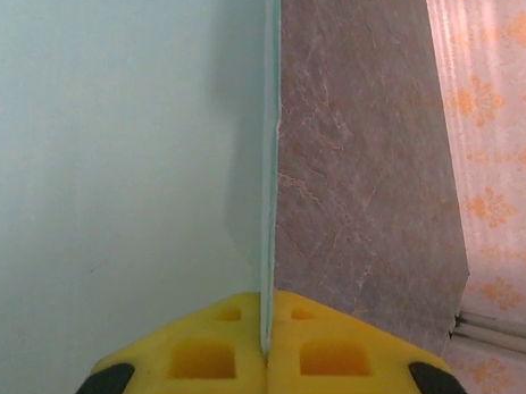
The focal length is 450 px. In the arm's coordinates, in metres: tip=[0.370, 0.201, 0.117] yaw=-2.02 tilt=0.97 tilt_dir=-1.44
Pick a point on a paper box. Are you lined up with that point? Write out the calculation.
Paper box: pixel (90, 27)
Going straight down, the gripper lands at: (120, 268)
Error right in the picture ≈ -0.001 m
Error up in the picture ≈ 0.073 m
Picture right, in the arm's axes = (cos(yaw), sin(yaw)) = (cos(-2.02), sin(-2.02)) = (-0.434, -0.901)
Picture up, in the arm's axes = (-sin(yaw), cos(yaw)) = (0.901, -0.434)
Move = error right × picture right + error up × picture up = -0.001 × (-0.434, -0.901) + 0.073 × (0.901, -0.434) = (0.066, -0.031) m
New position = tip + move = (0.370, 0.201) + (0.066, -0.031) = (0.436, 0.170) m
Length of the move = √(0.066² + (-0.031)²) = 0.073 m
Lined up (within 0.02 m)? 0.073 ≥ 0.02, so no
